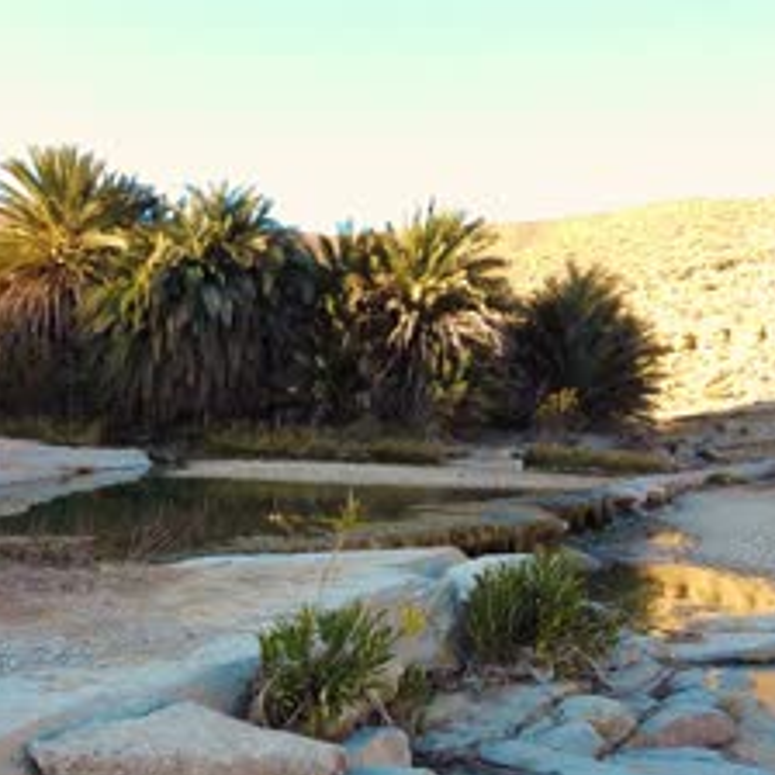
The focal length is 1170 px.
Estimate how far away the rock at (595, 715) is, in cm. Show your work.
Edge pixels: (567, 698), (631, 734)
Physical size ~ 32.8 cm
Size in the image = sqrt((631 - 567)**2 + (734 - 698)**2) = 73 px
Distance = focal length * physical size / size in the image = 1170 * 32.8 / 73 = 525.7 cm
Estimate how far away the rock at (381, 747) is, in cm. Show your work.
Edge pixels: (342, 748), (411, 746)
Physical size ~ 24.0 cm
Size in the image = sqrt((411 - 342)**2 + (748 - 746)**2) = 69 px
Distance = focal length * physical size / size in the image = 1170 * 24.0 / 69 = 407.0 cm
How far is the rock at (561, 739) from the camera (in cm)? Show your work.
Edge pixels: (526, 736), (606, 750)
Physical size ~ 34.1 cm
Size in the image = sqrt((606 - 526)**2 + (750 - 736)**2) = 81 px
Distance = focal length * physical size / size in the image = 1170 * 34.1 / 81 = 492.6 cm
